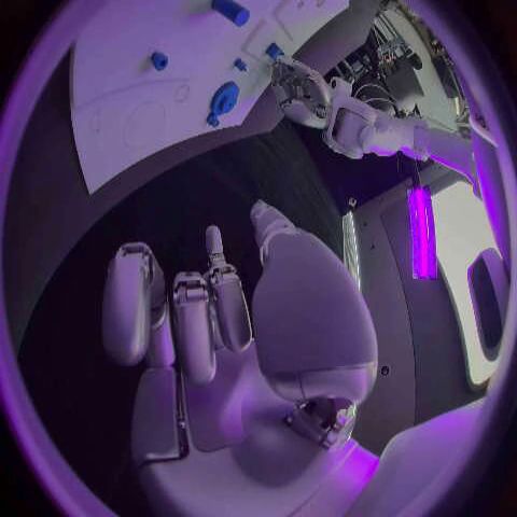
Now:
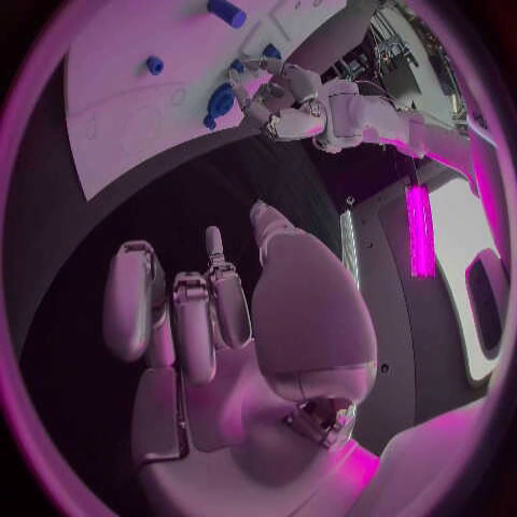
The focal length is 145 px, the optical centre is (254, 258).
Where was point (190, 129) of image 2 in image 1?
[193, 126]
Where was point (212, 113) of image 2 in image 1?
[215, 111]
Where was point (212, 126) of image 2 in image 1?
[215, 124]
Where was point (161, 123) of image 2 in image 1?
[164, 119]
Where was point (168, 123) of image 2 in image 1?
[172, 119]
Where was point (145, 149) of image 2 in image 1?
[149, 144]
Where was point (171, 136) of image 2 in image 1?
[175, 132]
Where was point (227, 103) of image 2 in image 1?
[230, 102]
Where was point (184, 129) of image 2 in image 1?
[188, 126]
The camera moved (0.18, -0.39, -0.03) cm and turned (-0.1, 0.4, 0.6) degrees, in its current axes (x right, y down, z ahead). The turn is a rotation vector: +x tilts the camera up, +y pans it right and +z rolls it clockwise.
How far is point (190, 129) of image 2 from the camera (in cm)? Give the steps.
Match in image 1: (193, 126)
Lens distortion: too large to triangulate
Depth by eye ≈ 21.1 cm
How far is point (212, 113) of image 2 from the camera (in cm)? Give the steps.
Match in image 1: (215, 111)
Lens distortion: too large to triangulate
Depth by eye ≈ 20.6 cm
